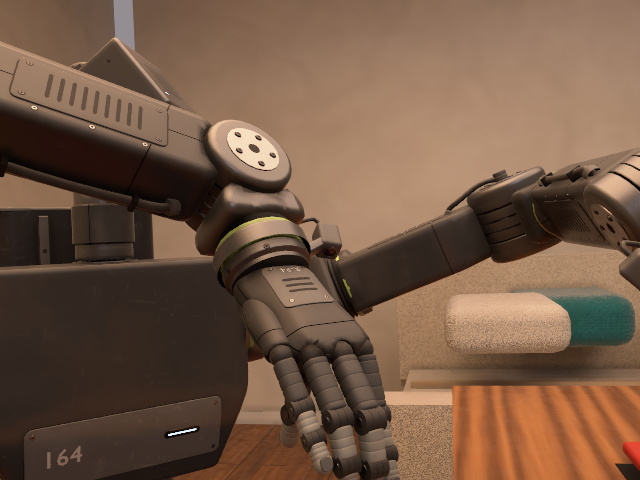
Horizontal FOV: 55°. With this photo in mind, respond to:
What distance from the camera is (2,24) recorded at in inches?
127.78

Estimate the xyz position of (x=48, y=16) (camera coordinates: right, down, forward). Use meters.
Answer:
(-1.609, -1.325, 3.631)

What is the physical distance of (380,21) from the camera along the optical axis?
12.699ft

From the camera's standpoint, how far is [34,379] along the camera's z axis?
565 mm

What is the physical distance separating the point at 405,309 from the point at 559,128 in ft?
4.99

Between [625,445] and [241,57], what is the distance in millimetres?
3600

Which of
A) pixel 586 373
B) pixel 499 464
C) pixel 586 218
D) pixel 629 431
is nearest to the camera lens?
pixel 586 218

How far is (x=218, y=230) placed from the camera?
40.4cm

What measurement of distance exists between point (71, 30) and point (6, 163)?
396.3 cm

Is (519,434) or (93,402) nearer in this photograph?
(93,402)

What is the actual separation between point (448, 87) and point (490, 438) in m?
2.99

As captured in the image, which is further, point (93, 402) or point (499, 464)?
point (499, 464)

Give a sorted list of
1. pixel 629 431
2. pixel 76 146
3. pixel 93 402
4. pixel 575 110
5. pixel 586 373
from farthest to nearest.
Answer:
1. pixel 575 110
2. pixel 586 373
3. pixel 629 431
4. pixel 93 402
5. pixel 76 146

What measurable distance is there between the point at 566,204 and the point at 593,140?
3447 millimetres

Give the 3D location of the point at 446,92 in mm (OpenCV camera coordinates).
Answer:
(782, -912, 3787)

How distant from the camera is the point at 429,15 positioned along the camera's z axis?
149.89 inches

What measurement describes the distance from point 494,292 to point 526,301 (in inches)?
26.65

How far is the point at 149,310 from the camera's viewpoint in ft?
2.05

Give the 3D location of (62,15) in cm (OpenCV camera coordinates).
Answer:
(-158.3, -138.0, 376.6)

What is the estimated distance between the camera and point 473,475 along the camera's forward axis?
968 mm

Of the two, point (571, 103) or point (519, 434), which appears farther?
point (571, 103)

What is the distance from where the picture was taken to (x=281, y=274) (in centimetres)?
38.0

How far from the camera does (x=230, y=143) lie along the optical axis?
419 mm
